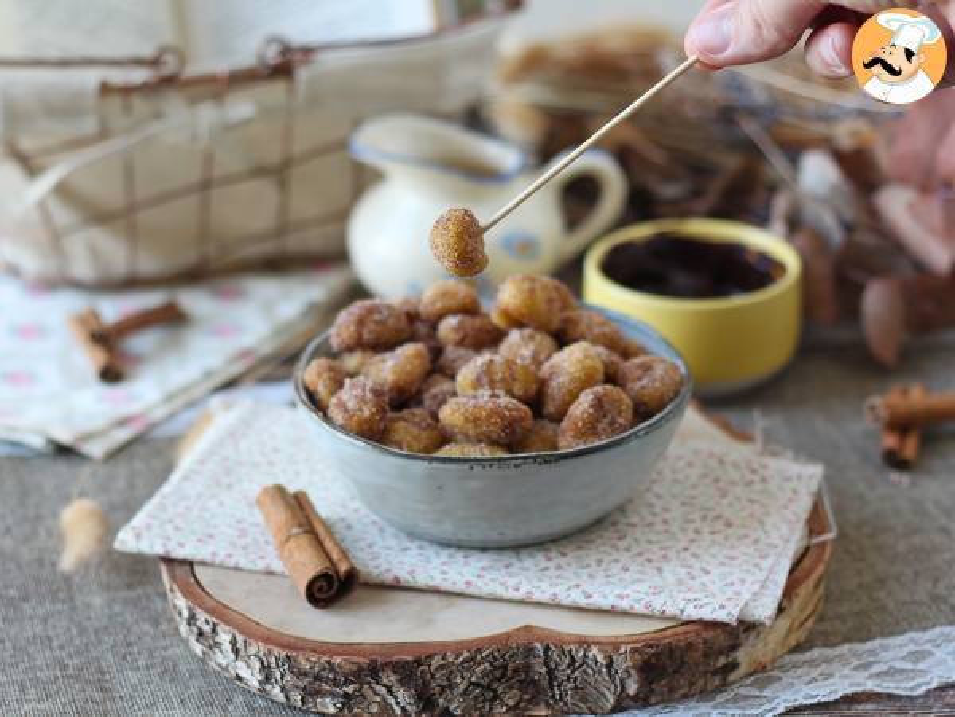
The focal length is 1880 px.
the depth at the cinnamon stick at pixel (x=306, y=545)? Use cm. 66.4 centimeters
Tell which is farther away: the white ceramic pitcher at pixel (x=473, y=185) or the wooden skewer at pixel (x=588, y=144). The white ceramic pitcher
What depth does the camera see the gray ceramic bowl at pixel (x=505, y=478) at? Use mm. 641 millimeters
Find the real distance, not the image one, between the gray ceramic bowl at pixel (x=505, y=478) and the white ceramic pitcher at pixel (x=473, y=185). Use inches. 10.6 inches
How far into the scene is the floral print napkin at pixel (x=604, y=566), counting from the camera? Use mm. 668 millimeters
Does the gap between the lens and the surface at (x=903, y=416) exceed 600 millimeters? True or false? True
